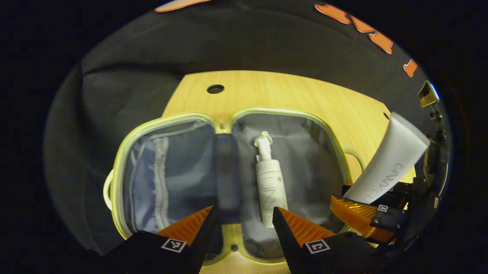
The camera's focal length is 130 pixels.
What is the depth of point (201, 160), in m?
0.221
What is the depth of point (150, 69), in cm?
30.4
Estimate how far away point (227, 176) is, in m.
0.187
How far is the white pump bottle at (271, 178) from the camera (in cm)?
22.5
